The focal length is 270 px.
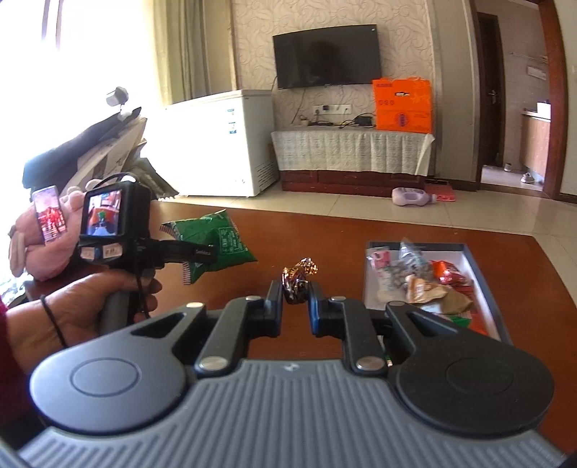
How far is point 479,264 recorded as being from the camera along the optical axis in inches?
15.92

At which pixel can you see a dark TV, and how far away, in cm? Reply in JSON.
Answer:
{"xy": [326, 56], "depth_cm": 200.9}

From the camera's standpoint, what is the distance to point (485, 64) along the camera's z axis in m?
2.394

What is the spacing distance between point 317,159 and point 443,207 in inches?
41.39

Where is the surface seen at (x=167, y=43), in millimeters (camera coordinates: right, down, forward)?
(-1235, -1745, 1989)

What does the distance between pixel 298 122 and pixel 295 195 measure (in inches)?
30.28

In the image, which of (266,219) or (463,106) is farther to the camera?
(463,106)

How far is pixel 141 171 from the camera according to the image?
1364 mm

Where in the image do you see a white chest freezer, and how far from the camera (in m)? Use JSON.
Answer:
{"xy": [224, 140], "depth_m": 2.057}

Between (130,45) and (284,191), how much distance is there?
2.007m

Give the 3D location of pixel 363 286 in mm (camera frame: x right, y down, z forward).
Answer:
(111, 105, 406)

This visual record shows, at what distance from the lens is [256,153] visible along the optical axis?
7.093ft

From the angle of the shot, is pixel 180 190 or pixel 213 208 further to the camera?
pixel 180 190

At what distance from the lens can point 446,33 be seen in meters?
1.551

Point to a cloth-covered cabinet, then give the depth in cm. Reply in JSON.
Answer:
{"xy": [350, 151], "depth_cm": 195.5}

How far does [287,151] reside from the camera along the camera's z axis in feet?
7.083

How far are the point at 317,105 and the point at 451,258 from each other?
2.219 m

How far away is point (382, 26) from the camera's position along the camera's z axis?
5.835ft

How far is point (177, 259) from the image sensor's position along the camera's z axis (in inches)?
11.06

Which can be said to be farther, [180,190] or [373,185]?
[180,190]
